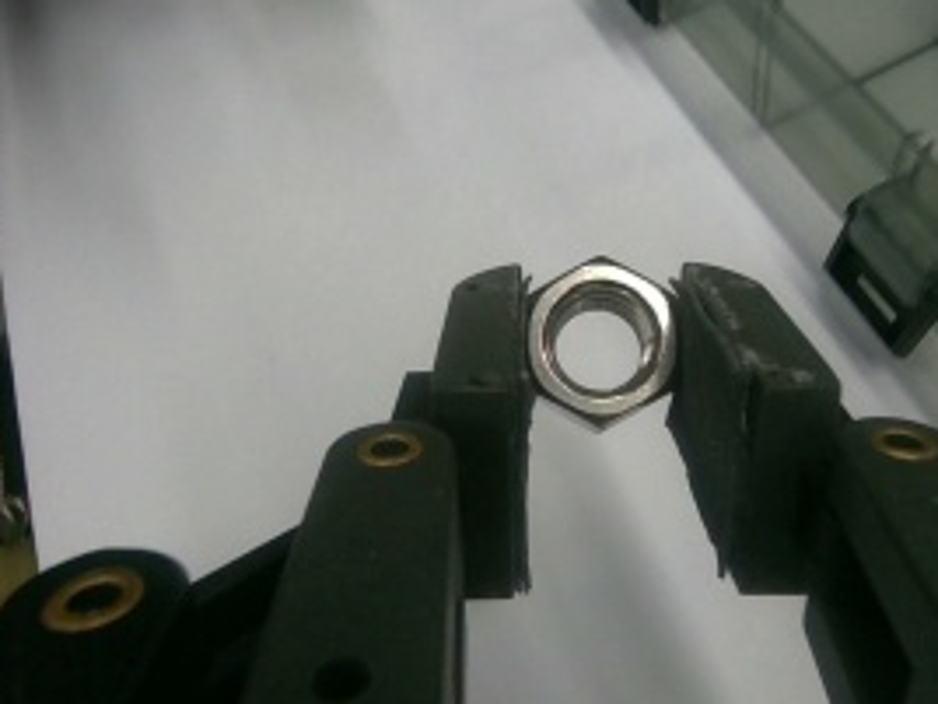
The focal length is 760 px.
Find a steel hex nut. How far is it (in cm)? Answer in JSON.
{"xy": [596, 288], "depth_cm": 9.5}
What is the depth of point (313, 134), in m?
0.23
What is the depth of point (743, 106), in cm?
20.1
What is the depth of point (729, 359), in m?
0.08
